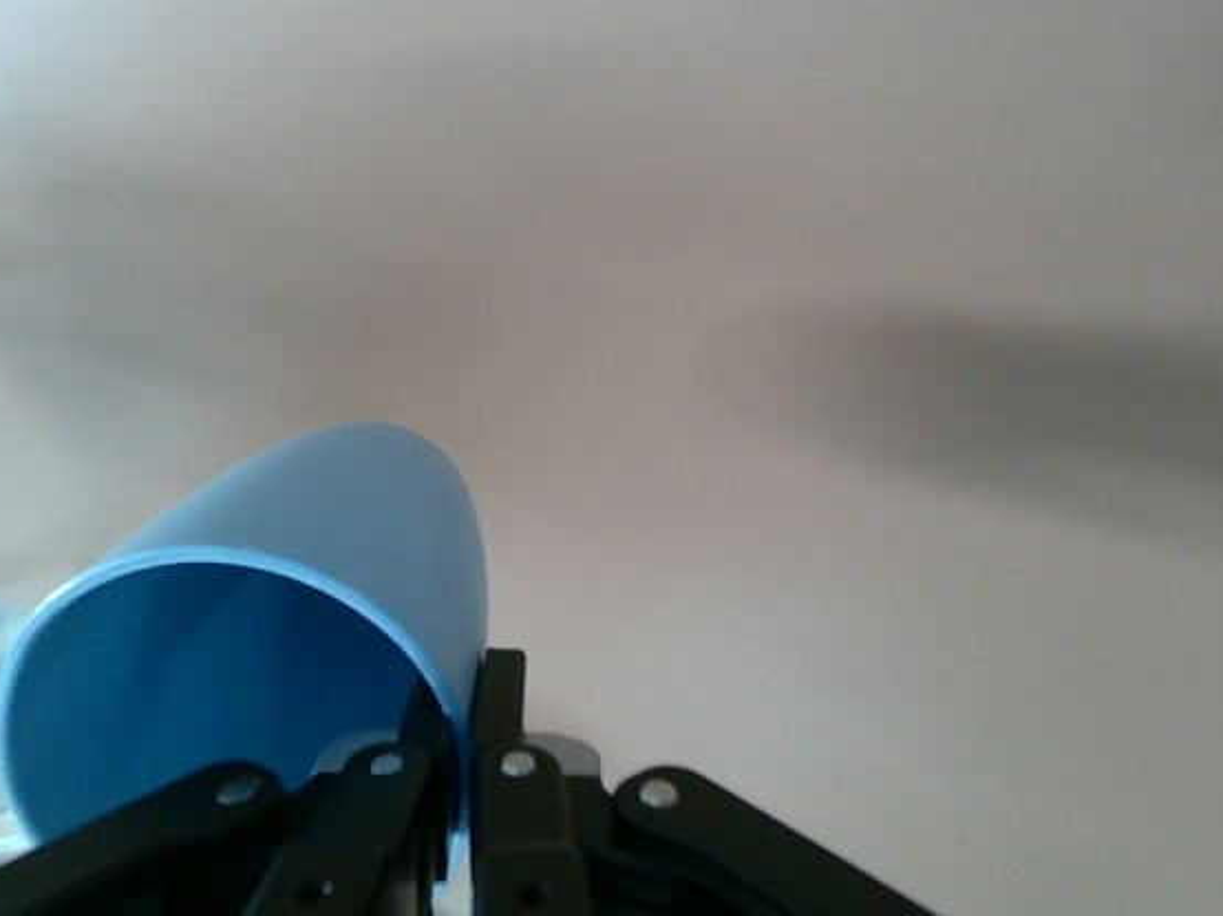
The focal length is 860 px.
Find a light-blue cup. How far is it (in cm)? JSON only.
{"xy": [268, 623], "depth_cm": 20.9}
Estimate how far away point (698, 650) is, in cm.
51.0
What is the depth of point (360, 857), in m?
0.092
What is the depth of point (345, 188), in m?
0.500
